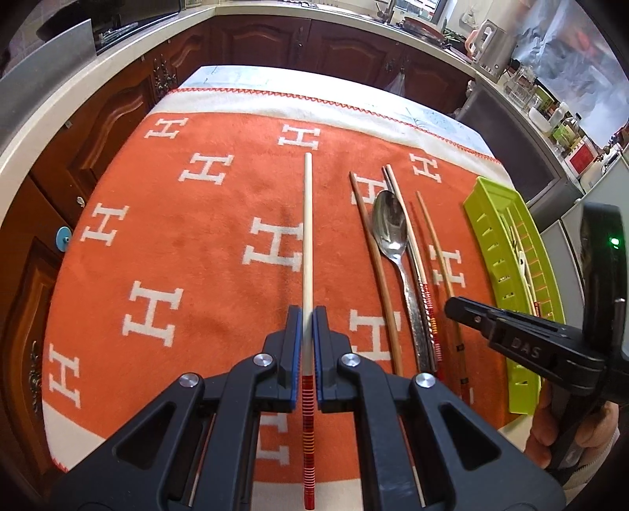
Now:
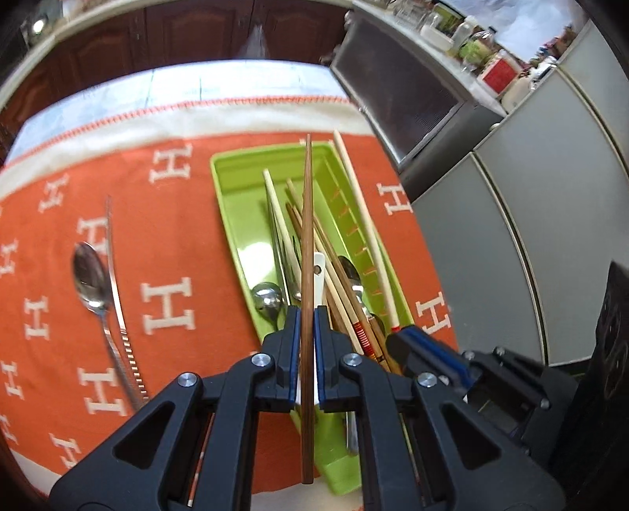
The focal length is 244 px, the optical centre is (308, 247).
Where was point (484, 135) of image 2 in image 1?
[570, 207]
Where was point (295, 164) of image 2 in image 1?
[500, 199]
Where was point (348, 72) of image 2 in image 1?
hidden
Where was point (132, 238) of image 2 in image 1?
[413, 207]
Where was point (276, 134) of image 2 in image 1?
[475, 174]
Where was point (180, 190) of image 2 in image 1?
[437, 188]
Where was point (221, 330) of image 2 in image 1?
[477, 291]
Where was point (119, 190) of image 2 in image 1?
[388, 166]
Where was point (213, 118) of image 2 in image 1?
[437, 146]
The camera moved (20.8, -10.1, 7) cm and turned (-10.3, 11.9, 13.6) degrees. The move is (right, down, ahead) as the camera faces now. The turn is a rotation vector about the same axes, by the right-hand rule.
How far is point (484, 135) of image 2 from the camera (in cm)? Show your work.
In image 1: (570, 207)
Lens distortion: too large to triangulate
Depth by eye: about 47.1 cm
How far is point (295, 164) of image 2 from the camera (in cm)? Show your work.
In image 1: (500, 199)
Lens distortion: too large to triangulate
Depth by eye: about 23.3 cm
